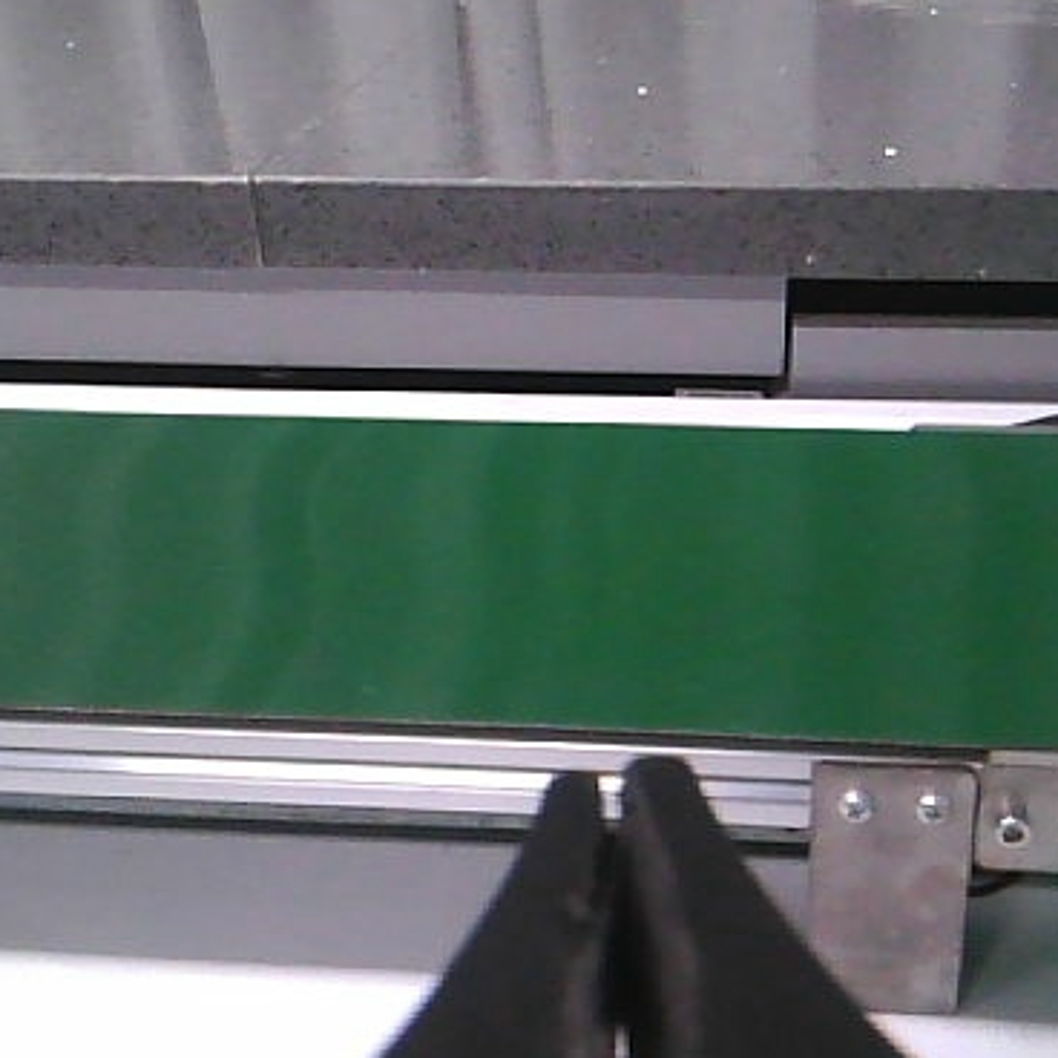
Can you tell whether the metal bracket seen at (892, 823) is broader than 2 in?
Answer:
no
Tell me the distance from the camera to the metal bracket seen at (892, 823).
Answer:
It's roughly 11.7 in from the lens.
